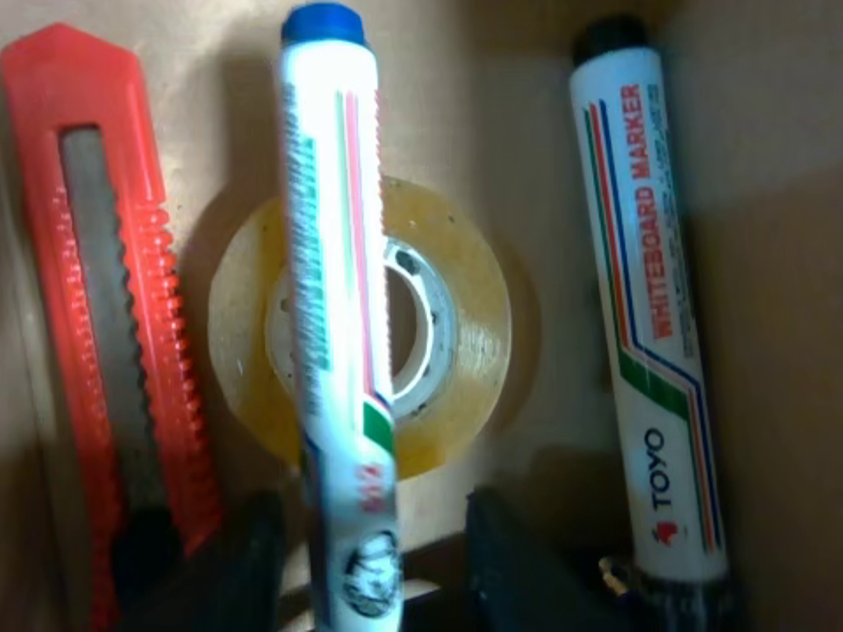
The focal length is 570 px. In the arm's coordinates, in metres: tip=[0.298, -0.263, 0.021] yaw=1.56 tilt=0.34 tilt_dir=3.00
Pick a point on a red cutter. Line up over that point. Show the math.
Red cutter: pixel (108, 297)
Going straight down, the gripper lands at: (359, 518)
Gap right in the image ≈ -0.047 m
Gap up in the image ≈ 0.035 m
Image right, in the arm's axes = (cos(yaw), sin(yaw)) = (cos(1.56), sin(1.56)) = (0.011, 1.000)
Image up, in the arm's axes = (-sin(yaw), cos(yaw)) = (-1.000, 0.011)
Move = gap right * image right + gap up * image up = -0.047 * (0.011, 1.000) + 0.035 * (-1.000, 0.011) = (-0.036, -0.047) m
Goal = tip + move = (0.298, -0.263) + (-0.036, -0.047) = (0.262, -0.310) m
Distance to move = sqrt((-0.036)^2 + (-0.047)^2) = 0.059 m
Lined up before moving (within 0.02 m)? 0.059 >= 0.02, so no
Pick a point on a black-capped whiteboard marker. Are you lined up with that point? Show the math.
Black-capped whiteboard marker: pixel (652, 315)
Going straight down, the gripper lands at: (359, 518)
Gap right in the image ≈ 0.053 m
Gap up in the image ≈ 0.034 m
Image right, in the arm's axes = (cos(yaw), sin(yaw)) = (cos(1.56), sin(1.56)) = (0.011, 1.000)
Image up, in the arm's axes = (-sin(yaw), cos(yaw)) = (-1.000, 0.011)
Move = gap right * image right + gap up * image up = 0.053 * (0.011, 1.000) + 0.034 * (-1.000, 0.011) = (-0.033, 0.053) m
Goal = tip + move = (0.298, -0.263) + (-0.033, 0.053) = (0.265, -0.210) m
Distance to move = sqrt((-0.033)^2 + 0.053^2) = 0.062 m
Lined up (within 0.02 m)? 0.062 >= 0.02, so no
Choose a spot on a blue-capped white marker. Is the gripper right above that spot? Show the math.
Blue-capped white marker: pixel (334, 264)
Going straight down, the gripper lands at: (359, 518)
Gap right in the image ≈ -0.003 m
Gap up in the image ≈ 0.043 m
Image right, in the arm's axes = (cos(yaw), sin(yaw)) = (cos(1.56), sin(1.56)) = (0.011, 1.000)
Image up, in the arm's axes = (-sin(yaw), cos(yaw)) = (-1.000, 0.011)
Move = gap right * image right + gap up * image up = -0.003 * (0.011, 1.000) + 0.043 * (-1.000, 0.011) = (-0.043, -0.003) m
Goal = tip + move = (0.298, -0.263) + (-0.043, -0.003) = (0.255, -0.266) m
Distance to move = sqrt((-0.043)^2 + (-0.003)^2) = 0.043 m
Lined up (within 0.02 m)? 0.043 >= 0.02, so no
